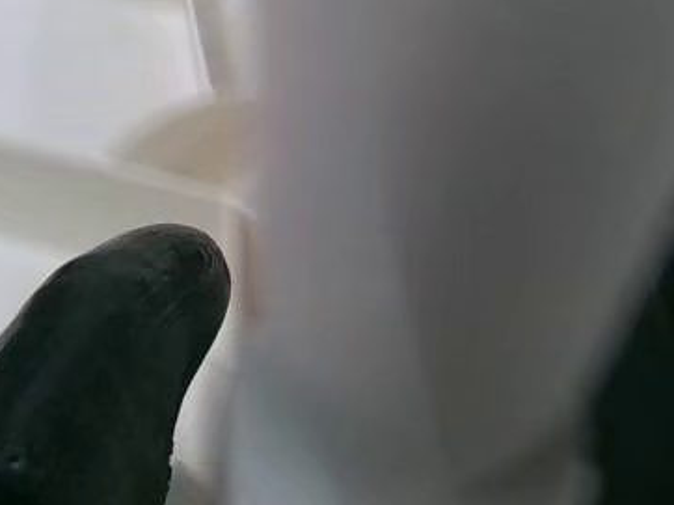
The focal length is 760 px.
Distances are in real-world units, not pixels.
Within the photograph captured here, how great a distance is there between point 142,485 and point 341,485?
2.9 centimetres

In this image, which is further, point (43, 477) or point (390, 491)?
point (390, 491)

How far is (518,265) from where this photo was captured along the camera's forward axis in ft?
0.22

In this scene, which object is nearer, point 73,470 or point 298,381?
point 73,470

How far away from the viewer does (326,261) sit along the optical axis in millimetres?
73

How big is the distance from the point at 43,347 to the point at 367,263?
2.9 centimetres

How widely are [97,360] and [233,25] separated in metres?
0.18

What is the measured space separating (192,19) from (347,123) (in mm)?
188

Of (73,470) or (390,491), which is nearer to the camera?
(73,470)

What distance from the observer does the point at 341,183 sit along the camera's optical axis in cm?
6.5

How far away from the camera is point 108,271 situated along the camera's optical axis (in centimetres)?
7.7

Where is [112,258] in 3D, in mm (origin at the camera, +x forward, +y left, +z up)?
(81, 24, 0)

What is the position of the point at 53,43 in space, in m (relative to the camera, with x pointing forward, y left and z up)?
(0.235, 0.090, 0.066)

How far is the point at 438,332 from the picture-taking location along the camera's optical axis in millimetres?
73

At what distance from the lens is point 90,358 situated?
0.221 ft

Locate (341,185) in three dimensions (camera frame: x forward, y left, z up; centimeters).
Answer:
(6.5, 0.0, 0.6)

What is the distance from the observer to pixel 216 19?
23.2 centimetres

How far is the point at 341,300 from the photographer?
7.4cm

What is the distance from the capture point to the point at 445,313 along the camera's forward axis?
0.233 ft

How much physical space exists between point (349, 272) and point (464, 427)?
2.6cm
